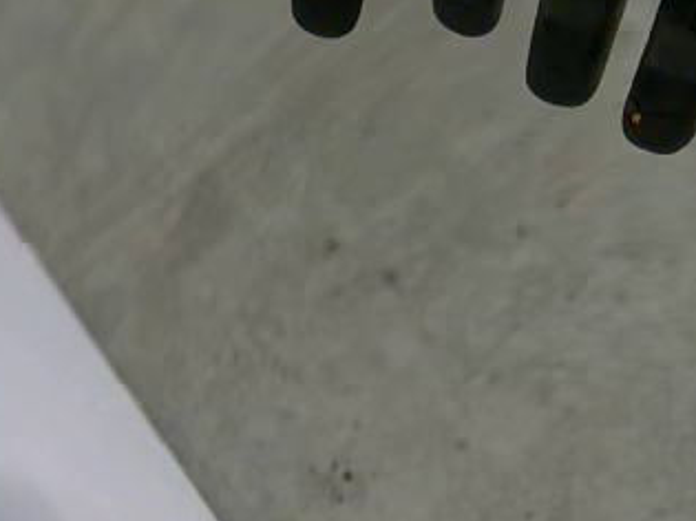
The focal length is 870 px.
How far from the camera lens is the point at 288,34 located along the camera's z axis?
1.804 feet

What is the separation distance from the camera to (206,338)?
52.4cm

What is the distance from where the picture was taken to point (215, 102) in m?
0.550

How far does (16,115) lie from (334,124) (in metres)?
0.215

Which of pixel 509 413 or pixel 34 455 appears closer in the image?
pixel 34 455

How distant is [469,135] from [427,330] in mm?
116

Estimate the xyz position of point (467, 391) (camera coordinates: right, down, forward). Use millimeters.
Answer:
(67, 75, 492)

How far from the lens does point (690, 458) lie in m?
0.465

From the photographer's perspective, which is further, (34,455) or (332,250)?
(332,250)

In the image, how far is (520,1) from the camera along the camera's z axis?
1.728ft

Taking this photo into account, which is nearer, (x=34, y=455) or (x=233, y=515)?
(x=34, y=455)

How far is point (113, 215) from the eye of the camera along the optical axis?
1.802ft

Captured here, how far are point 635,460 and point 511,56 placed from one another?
0.239m

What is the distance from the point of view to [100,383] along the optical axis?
1.594 feet

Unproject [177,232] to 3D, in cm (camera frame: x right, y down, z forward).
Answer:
(-10.6, -1.7, 54.0)

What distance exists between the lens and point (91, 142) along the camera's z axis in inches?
22.07

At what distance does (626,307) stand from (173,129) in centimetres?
29.2

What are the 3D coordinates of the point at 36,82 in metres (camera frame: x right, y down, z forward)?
(-0.206, -0.117, 0.575)

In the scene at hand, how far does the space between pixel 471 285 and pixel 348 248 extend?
0.075 metres

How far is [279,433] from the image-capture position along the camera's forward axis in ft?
1.659

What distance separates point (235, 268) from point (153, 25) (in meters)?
0.170
